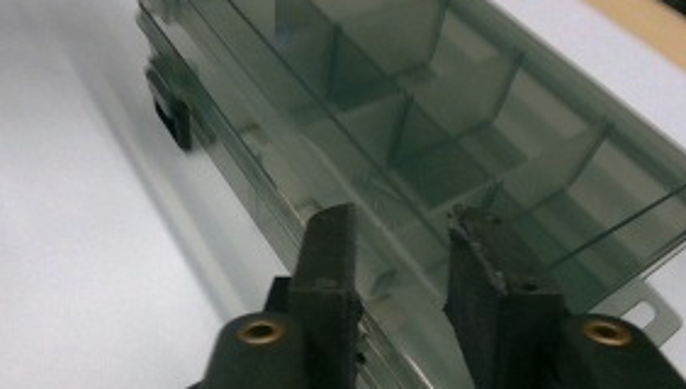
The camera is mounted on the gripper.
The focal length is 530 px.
(1) Can you tell me which is farther away, the point at (568, 44) or the point at (502, 108)?
Solution: The point at (568, 44).
(2) Need the closer of the point at (37, 283) and the point at (609, 178) to the camera.
Solution: The point at (37, 283).
(3) What is the depth value of the point at (10, 261) in mm?
Solution: About 183 mm.
(4) i need the depth for the point at (227, 98)
In mm, please.
Solution: About 191 mm.
(5) Estimate depth: the point at (54, 365). In mm, please.
Solution: About 162 mm.
(6) I need the actual distance from the point at (54, 365) to the point at (568, 44), not the on-screen one. In mm, please.
Solution: About 298 mm.
